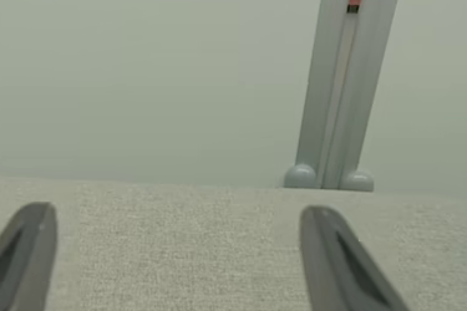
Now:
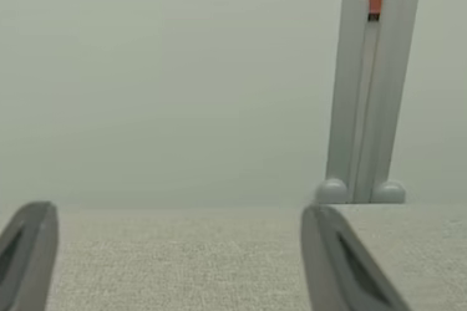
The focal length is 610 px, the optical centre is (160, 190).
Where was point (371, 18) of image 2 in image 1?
[351, 5]
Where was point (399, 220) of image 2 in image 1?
[365, 208]
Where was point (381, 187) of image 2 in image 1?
[351, 175]
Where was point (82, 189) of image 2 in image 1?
[47, 160]
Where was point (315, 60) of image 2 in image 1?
[293, 42]
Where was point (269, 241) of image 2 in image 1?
[231, 221]
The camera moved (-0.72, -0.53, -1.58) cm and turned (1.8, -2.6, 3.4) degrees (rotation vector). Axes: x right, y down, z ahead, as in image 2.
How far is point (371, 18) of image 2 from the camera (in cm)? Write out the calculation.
In image 1: (351, 5)
Lens distortion: small
Corrected for the turn = (351, 5) rotated by (-1.8, 2.6, -3.4) degrees = (369, 11)
Shift in y = 11 − 18 = -7 px, too small to triangulate
Depth ≈ 68.5 cm
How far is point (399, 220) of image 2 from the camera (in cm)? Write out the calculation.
In image 1: (365, 208)
Lens distortion: small
Corrected for the turn = (365, 208) rotated by (-1.8, 2.6, -3.4) degrees = (398, 214)
Shift in y = 214 − 220 = -6 px, too small to triangulate
Depth ≈ 43.7 cm
